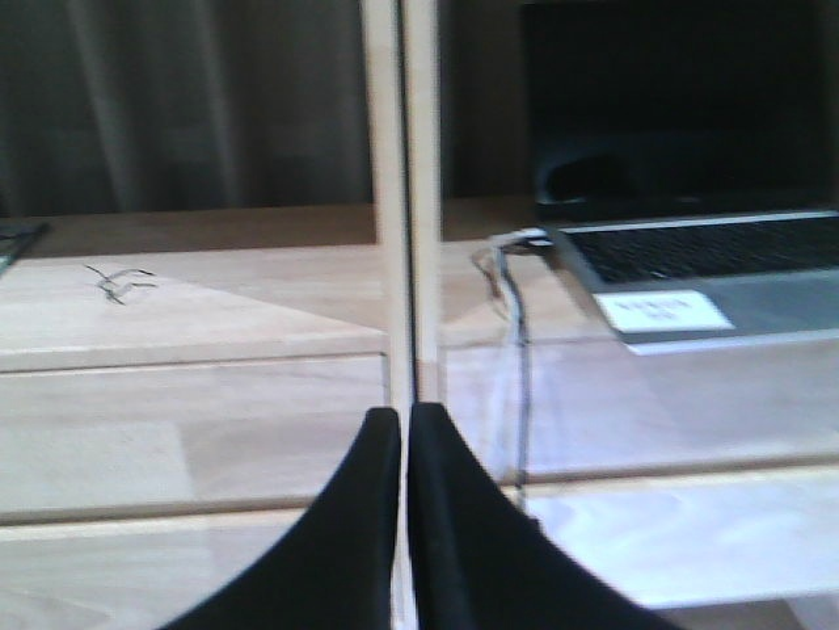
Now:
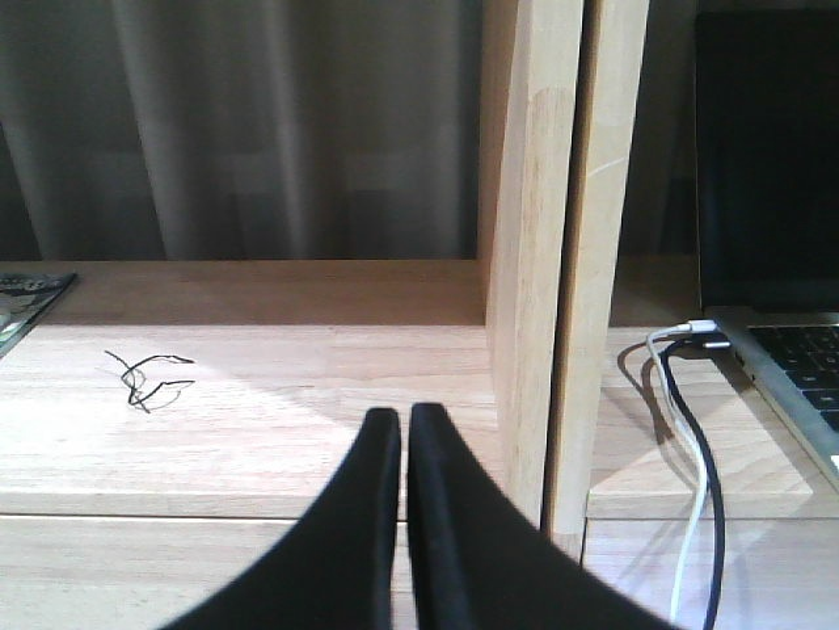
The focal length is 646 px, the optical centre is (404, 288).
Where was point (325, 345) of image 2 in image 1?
[257, 261]
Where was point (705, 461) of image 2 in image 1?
[518, 307]
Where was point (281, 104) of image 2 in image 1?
[212, 83]
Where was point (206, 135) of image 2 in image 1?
[150, 110]
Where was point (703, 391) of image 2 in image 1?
[529, 272]
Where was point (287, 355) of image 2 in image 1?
[228, 267]
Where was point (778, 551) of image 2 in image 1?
[569, 364]
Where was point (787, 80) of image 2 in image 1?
[590, 54]
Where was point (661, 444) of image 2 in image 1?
[492, 301]
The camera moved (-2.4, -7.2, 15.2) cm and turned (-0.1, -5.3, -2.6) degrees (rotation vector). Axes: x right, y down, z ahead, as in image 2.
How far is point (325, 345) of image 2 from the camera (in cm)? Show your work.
Same point in image 1: (257, 261)
Lens distortion: small
Without the rotation = (257, 261) rotated by (0.1, 5.3, 2.6) degrees = (320, 255)
Shift in y = 255 − 345 = -90 px
Pixels from centre = 255 − 288 = -33 px
Depth = (focal length × move down − pixels from centre × move ahead) / shift = (646 × (-7.2) − (-33) × 15.2) / (-90) = (-4651.2 − (-501.6)) / (-90) = -4149.6 / (-90) = 46.1 cm
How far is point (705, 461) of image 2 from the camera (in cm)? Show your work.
Same point in image 1: (518, 307)
Lens distortion: small
Without the rotation = (518, 307) rotated by (0.1, 5.3, 2.6) degrees = (580, 313)
Shift in y = 313 − 461 = -148 px
Pixels from centre = 313 − 288 = 25 px
Depth = (focal length × move down − pixels from centre × move ahead) / shift = (646 × (-7.2) − 25 × 15.2) / (-148) = (-4651.2 − 380) / (-148) = -5031.2 / (-148) = 34.0 cm
